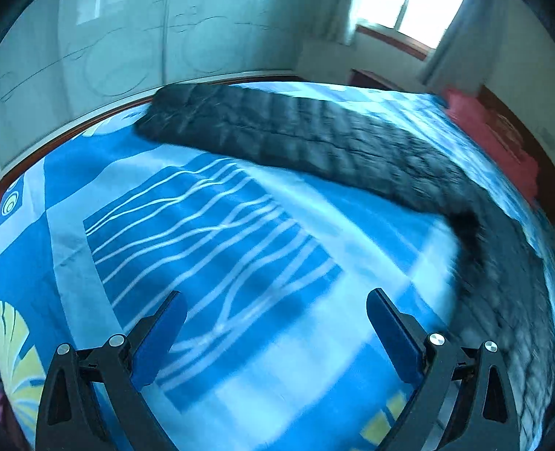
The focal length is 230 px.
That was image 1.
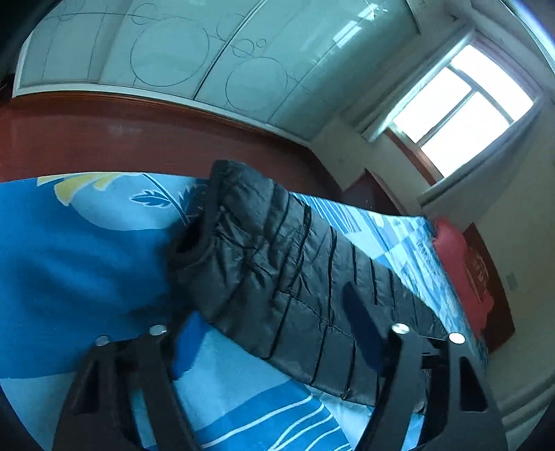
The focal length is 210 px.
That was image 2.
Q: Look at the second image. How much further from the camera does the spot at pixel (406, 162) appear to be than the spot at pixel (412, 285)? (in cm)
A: 120.2cm
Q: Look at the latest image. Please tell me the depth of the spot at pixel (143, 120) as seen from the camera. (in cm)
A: 107.0cm
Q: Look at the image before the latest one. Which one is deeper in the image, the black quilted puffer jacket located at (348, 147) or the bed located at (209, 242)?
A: the black quilted puffer jacket
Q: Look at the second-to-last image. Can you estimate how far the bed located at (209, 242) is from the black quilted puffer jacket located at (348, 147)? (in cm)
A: 19.5cm
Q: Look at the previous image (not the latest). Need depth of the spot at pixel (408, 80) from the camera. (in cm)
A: 129.6cm
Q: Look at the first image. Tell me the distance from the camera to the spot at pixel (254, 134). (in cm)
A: 22.5cm
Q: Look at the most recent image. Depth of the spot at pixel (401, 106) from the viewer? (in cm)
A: 148.4cm
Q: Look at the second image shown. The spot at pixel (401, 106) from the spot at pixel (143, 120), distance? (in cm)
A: 214.3cm
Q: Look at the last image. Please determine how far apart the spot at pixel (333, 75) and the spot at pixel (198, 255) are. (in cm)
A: 215.9cm
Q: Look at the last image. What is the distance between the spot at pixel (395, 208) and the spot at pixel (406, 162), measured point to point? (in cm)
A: 57.3cm
